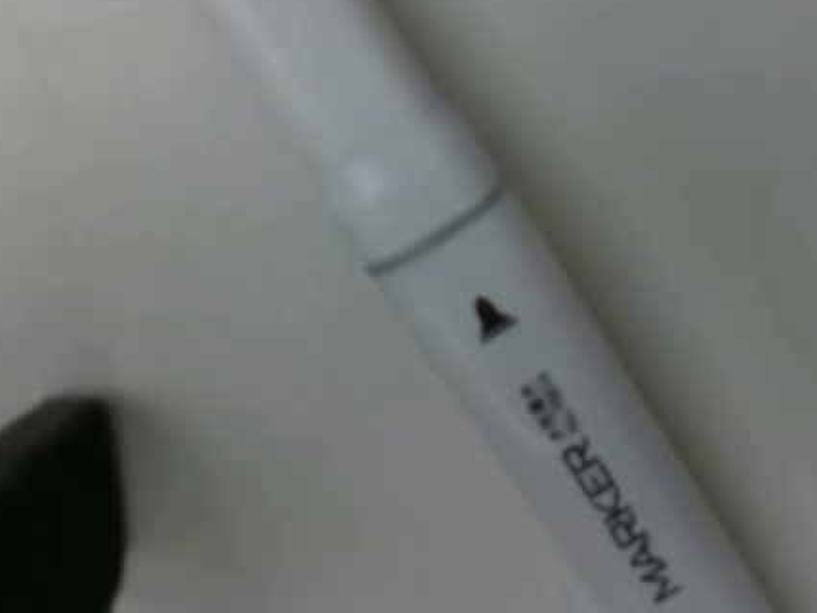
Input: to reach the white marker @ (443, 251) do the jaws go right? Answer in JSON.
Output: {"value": false}
